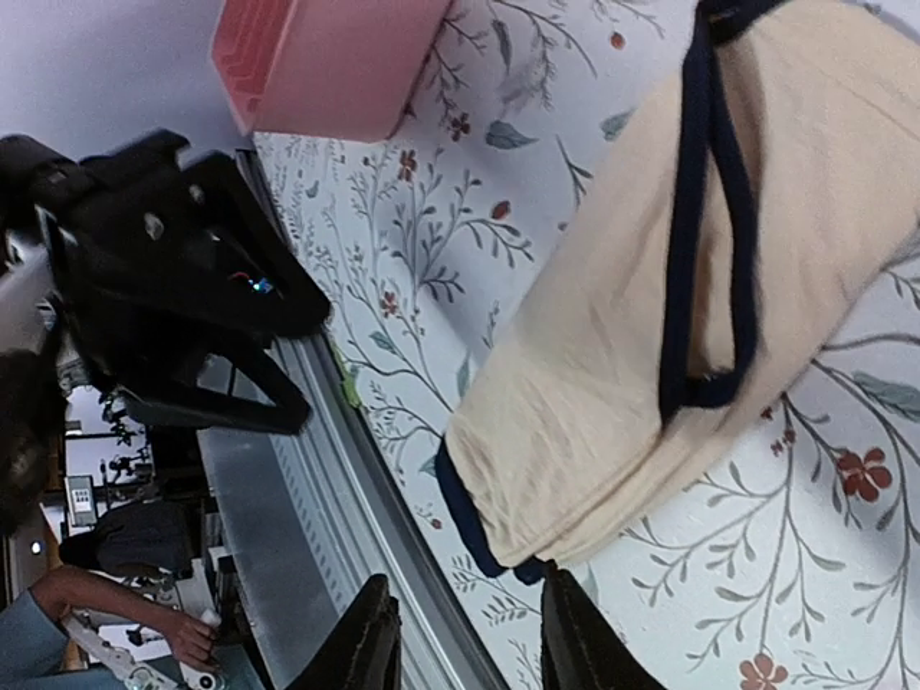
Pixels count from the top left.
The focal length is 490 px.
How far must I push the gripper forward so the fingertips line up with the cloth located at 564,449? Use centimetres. 6.6 centimetres along the approach axis.
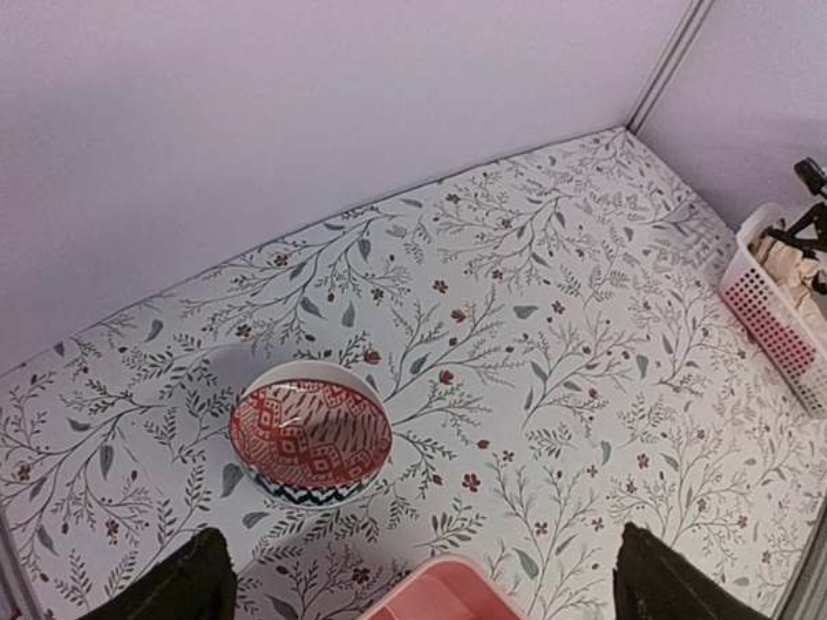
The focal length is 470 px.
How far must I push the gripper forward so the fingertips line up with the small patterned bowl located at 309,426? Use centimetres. 23.7 centimetres along the approach axis.
